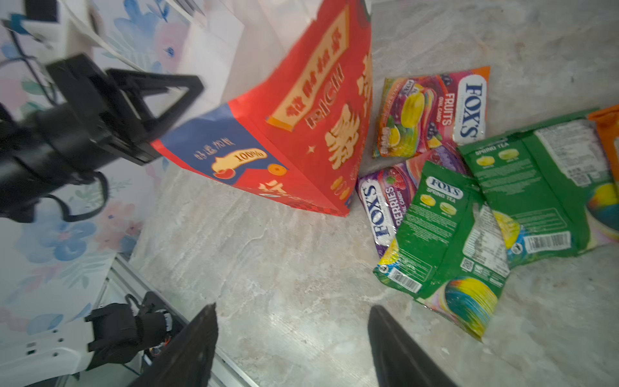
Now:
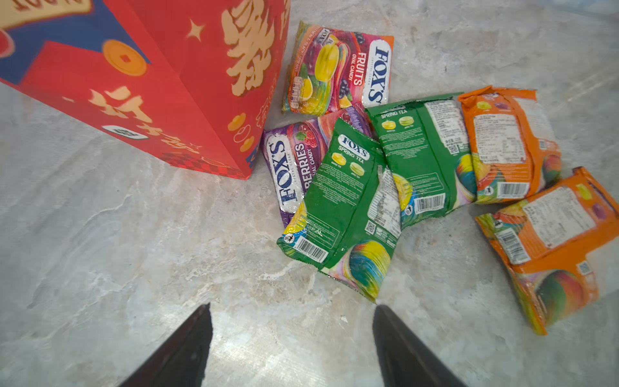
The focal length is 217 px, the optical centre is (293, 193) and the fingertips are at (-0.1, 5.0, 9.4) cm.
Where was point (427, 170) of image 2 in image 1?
[540, 205]
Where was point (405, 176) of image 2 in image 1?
[509, 213]
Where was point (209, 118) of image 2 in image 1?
[320, 189]
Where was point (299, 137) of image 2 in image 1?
[388, 181]
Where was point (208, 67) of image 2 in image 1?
[318, 162]
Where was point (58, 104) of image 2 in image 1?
[243, 188]
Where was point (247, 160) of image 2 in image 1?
[345, 203]
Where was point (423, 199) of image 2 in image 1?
[537, 238]
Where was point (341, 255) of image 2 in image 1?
[436, 288]
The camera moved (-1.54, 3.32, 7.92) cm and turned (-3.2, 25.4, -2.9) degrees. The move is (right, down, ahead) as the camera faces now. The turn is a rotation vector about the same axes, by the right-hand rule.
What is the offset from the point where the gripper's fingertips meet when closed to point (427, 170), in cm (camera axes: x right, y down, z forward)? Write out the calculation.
Same point in image 1: (540, 205)
Lens distortion: small
Without the rotation = (540, 205) rotated by (3.2, -25.4, 2.9) degrees = (386, 198)
Shift in x = 386 - 427 = -41 px
Pixels from centre = 386 - 293 = 93 px
Depth = (focal length * move right - pixels from centre * move ahead) / shift = (217 * (-1.54) - 93 * 7.92) / (-41) = (-334.18 - 736.56) / (-41) = -1070.74 / (-41) = 26.1 cm
Right of the camera = (x - centre x) * depth / focal length = (427 - 293) * 26.1 / 217 = 16.1 cm
Down from the camera = (y - centre y) * depth / focal length = (170 - 193) * 26.1 / 217 = -2.8 cm
Offset = (right, down, depth) - fingertips = (16.1, -2.8, 26.1) - (-0.1, 5.0, 9.4) = (16.2, -7.8, 16.7) cm
Between the fingers? no
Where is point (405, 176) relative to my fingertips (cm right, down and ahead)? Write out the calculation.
Same point in image 1: (509, 213)
Lens distortion: small
Without the rotation = (509, 213) rotated by (3.2, -25.4, 2.9) degrees = (369, 203)
Shift in x = 369 - 405 = -36 px
Pixels from centre = 369 - 293 = 76 px
Depth = (focal length * move right - pixels from centre * move ahead) / shift = (217 * (-1.54) - 76 * 7.92) / (-36) = (-334.18 - 601.92) / (-36) = -936.1 / (-36) = 26.0 cm
Right of the camera = (x - centre x) * depth / focal length = (405 - 293) * 26.0 / 217 = 13.4 cm
Down from the camera = (y - centre y) * depth / focal length = (176 - 193) * 26.0 / 217 = -2.0 cm
Offset = (right, down, depth) - fingertips = (13.4, -2.0, 26.0) - (-0.1, 5.0, 9.4) = (13.5, -7.0, 16.6) cm
Between the fingers? no
